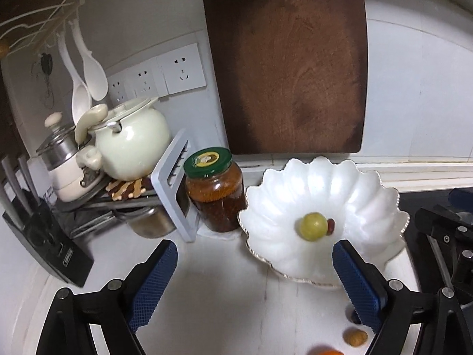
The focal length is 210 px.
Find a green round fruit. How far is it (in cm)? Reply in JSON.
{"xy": [313, 226], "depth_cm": 32.4}
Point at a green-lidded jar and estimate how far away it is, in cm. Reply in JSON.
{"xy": [214, 187], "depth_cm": 32.6}
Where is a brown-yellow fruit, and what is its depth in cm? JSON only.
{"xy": [355, 337], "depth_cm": 19.3}
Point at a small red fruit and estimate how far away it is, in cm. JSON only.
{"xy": [330, 227], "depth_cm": 34.3}
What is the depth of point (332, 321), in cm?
23.6
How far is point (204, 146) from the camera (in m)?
0.461
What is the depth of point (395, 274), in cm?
26.6
